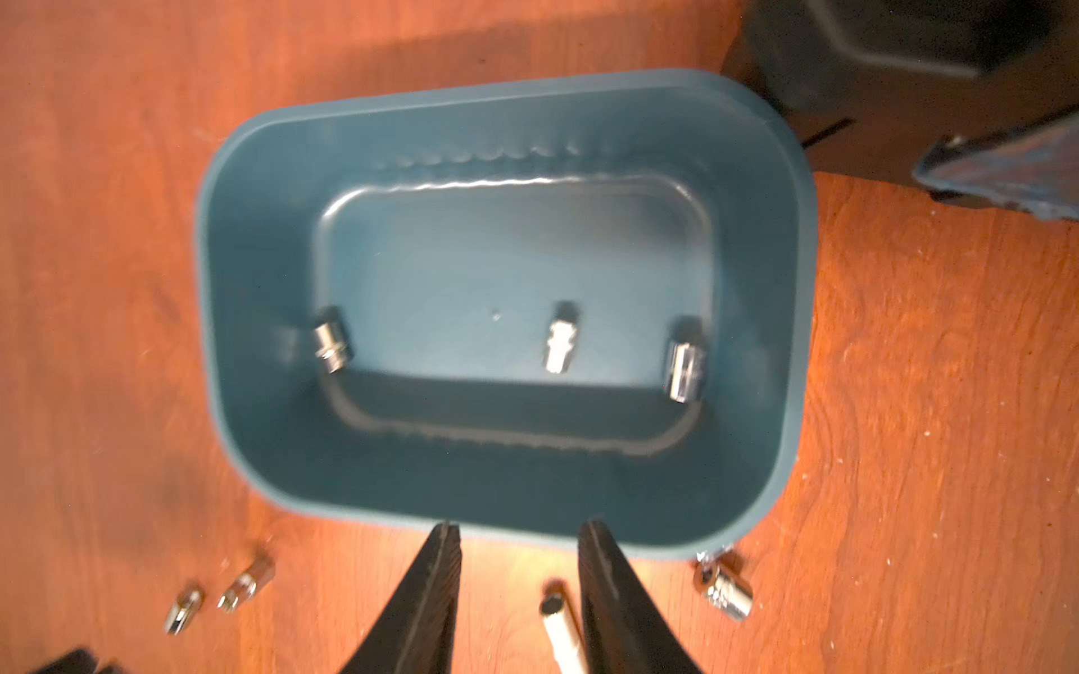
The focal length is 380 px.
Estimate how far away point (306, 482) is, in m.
0.183
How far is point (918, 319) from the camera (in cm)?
17.7
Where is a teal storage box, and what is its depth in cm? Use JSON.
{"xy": [447, 218], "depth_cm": 21.0}
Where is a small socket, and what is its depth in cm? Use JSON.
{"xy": [256, 577], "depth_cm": 25.4}
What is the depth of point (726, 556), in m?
0.206
